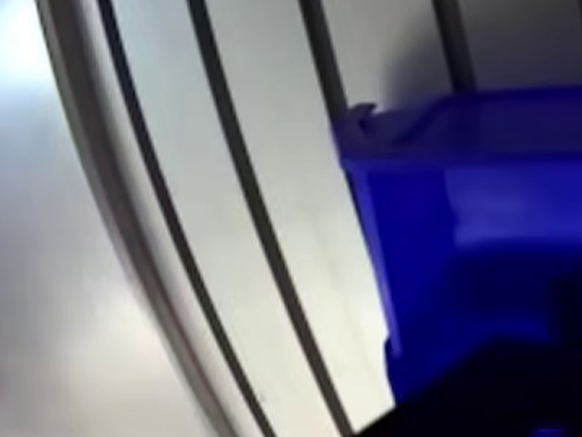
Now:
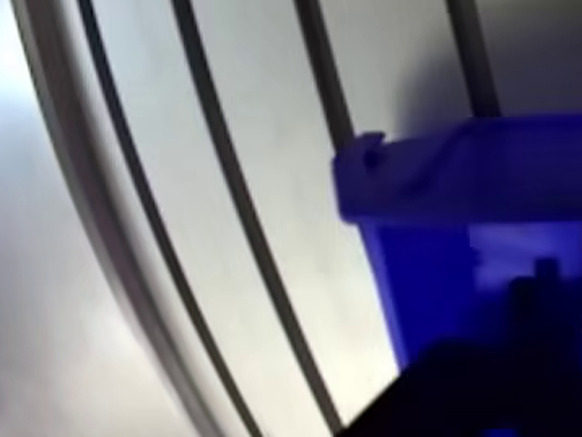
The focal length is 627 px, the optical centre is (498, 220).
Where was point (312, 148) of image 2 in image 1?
[310, 121]
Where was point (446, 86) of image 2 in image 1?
[427, 68]
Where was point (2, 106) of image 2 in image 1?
[18, 87]
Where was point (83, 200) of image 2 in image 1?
[94, 173]
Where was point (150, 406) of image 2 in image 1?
[149, 372]
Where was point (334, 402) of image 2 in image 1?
[324, 361]
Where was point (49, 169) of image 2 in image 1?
[62, 145]
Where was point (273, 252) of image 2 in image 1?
[272, 217]
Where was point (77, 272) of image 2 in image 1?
[84, 242]
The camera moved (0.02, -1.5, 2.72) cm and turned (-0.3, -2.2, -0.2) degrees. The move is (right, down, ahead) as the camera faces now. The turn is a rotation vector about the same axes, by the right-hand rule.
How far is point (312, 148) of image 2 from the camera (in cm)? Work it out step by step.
In image 1: (310, 121)
Lens distortion: too large to triangulate
Estimated depth ≈ 20.8 cm
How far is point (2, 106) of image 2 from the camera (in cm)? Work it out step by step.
In image 1: (18, 87)
Lens distortion: too large to triangulate
Estimated depth ≈ 21.2 cm
